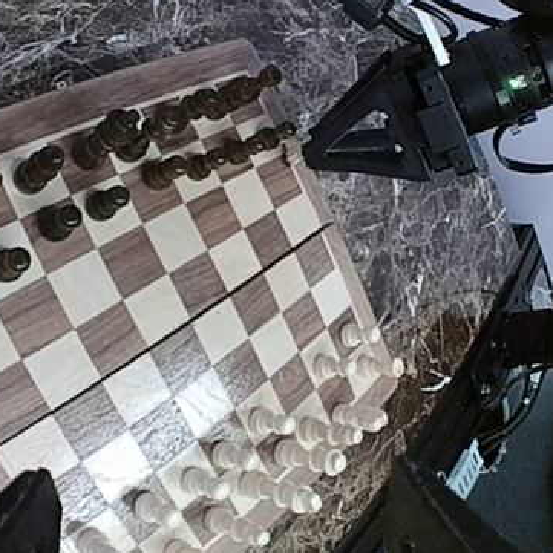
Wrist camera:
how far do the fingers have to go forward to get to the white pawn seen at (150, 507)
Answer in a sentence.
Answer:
In the gripper's forward direction, the gap from the tips to the white pawn seen at (150, 507) measures 9.7 cm.
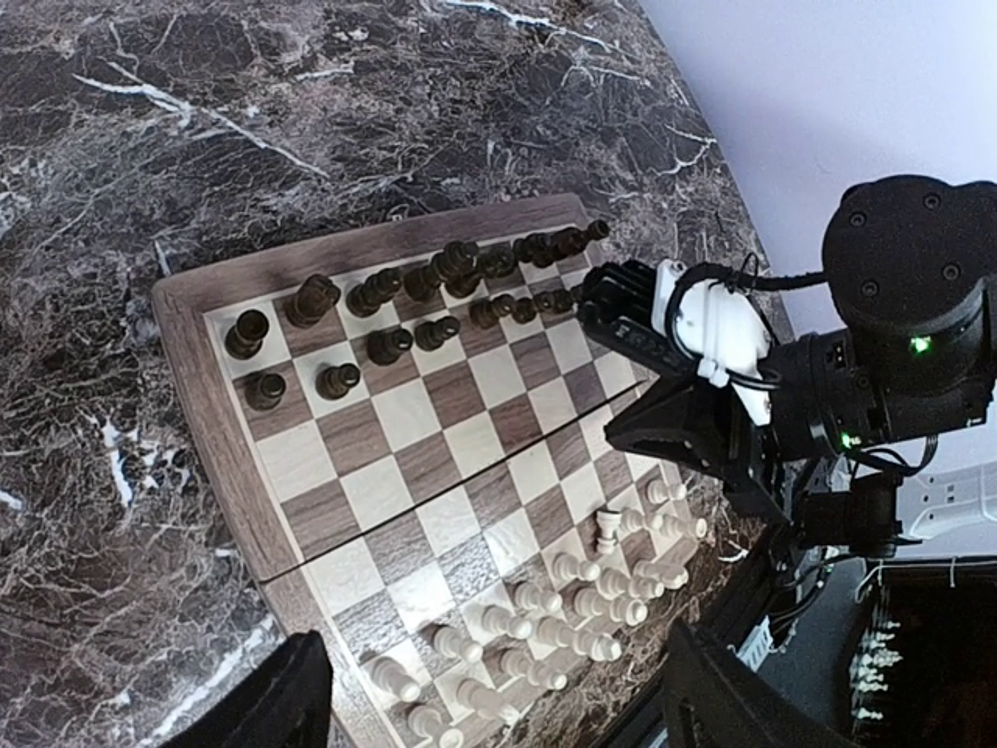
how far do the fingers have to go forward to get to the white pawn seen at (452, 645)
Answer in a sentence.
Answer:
In the gripper's forward direction, the gap from the tips to the white pawn seen at (452, 645) measures 10.5 cm.
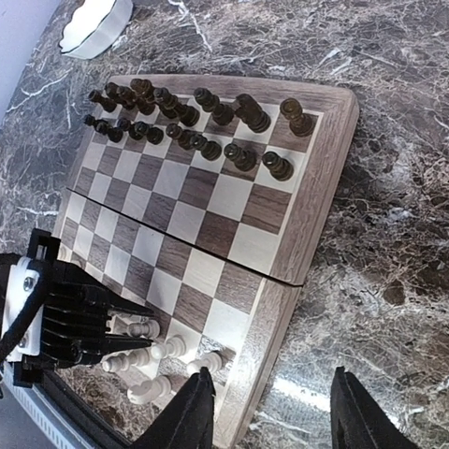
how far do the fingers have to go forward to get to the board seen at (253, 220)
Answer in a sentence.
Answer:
In the gripper's forward direction, the gap from the tips to the board seen at (253, 220) measures 14.0 cm.
